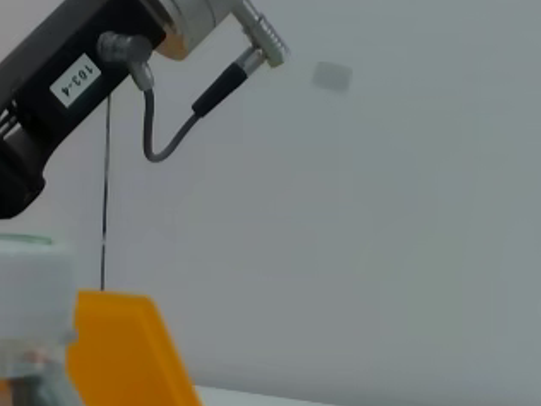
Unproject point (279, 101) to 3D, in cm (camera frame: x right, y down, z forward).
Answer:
(0.7, -8.2, 84.9)

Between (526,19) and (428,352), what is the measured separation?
26.1 centimetres

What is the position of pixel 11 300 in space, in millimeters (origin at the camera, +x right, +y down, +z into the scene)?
(-48, 18, 189)

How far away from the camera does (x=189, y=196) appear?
2.877ft

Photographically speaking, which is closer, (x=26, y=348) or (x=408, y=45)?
(x=26, y=348)

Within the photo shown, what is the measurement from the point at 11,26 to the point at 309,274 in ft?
0.986

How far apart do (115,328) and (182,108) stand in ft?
1.259

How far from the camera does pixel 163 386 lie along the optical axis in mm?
516

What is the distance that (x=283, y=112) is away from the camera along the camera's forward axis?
0.848 m

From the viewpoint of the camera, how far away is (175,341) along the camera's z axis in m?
0.888

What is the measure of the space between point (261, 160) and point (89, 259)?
0.574ft

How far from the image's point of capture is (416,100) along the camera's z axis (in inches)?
32.07

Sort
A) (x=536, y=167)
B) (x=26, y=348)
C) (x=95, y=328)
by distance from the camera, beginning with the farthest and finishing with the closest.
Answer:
(x=536, y=167) > (x=95, y=328) > (x=26, y=348)

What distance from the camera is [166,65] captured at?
2.895ft

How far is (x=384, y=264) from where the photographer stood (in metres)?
0.825

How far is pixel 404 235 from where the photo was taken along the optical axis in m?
0.820

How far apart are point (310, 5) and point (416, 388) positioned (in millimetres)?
314

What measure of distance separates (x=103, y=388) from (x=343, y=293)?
342 mm

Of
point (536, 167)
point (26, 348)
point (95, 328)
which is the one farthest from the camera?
point (536, 167)

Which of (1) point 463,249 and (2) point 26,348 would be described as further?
(1) point 463,249

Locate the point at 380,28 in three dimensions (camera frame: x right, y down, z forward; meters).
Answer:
(0.085, -0.135, 0.822)

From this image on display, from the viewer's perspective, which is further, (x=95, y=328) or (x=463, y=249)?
(x=463, y=249)

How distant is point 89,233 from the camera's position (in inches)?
35.29
